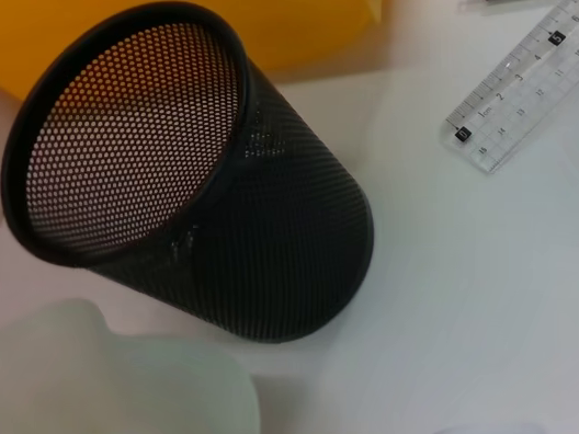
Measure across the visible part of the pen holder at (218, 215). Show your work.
Physical size ~ 12.6 cm
Edges: (28, 97), (372, 230)
Size in pixels = sqrt((372 - 28)**2 + (230 - 97)**2) = 369 px
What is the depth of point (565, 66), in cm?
25.5
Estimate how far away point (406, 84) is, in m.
0.28
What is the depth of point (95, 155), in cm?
21.6
